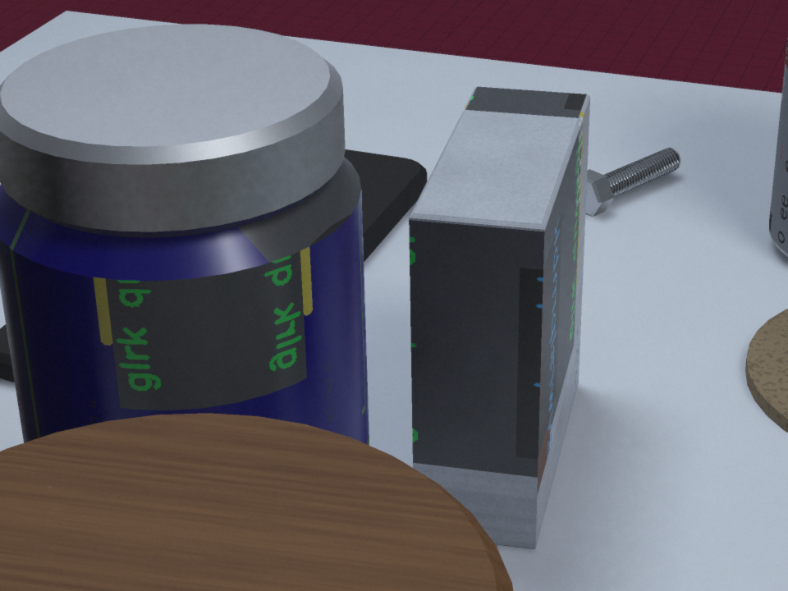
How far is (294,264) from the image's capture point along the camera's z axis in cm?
25.8

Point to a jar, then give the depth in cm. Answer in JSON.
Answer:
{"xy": [181, 232], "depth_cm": 25.0}

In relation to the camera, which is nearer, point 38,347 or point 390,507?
point 390,507

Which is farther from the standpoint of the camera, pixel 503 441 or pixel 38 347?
pixel 503 441

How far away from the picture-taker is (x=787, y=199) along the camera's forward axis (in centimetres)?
48.8

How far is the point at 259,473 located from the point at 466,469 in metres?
0.182

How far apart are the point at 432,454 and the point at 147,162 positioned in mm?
147

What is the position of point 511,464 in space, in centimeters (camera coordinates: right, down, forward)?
(2.6, 3.7, 36.9)

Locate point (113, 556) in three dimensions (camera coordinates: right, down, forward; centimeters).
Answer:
(-3.0, 2.8, 18.1)

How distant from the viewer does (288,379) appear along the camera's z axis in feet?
0.873

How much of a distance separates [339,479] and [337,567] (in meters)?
0.016

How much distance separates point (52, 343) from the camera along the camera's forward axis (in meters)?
0.262

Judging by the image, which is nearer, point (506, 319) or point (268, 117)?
point (268, 117)

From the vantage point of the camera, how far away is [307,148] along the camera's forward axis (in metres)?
0.255

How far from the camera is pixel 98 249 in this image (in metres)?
0.253

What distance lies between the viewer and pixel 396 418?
42.9 cm

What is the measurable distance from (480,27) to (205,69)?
91.73 inches

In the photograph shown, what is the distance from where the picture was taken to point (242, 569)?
17.8 cm
